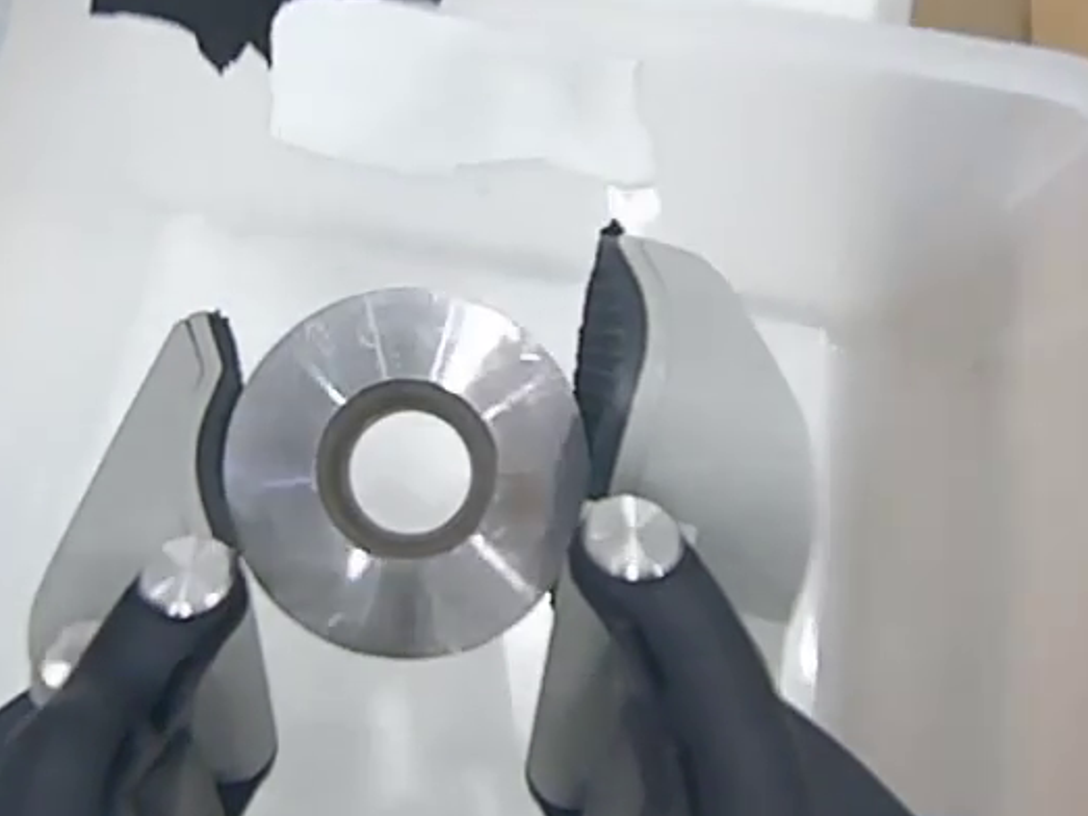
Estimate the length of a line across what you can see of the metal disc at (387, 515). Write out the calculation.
True size ≈ 4.0 cm
Opposite edges: (344, 646), (460, 300)
Apparent size = sqrt((460 - 344)^2 + (646 - 300)^2) = 365 px
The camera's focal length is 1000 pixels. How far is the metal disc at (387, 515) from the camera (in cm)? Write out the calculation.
Distance from the camera = focal length * true size / apparent size = 1000 * 4.0 / 365 = 11.0 cm
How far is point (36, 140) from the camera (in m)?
0.195
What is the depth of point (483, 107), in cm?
19.2
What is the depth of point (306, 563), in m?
0.107
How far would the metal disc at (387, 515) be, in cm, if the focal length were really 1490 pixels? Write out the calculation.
Distance from the camera = focal length * true size / apparent size = 1490 * 4.0 / 365 = 16.3 cm
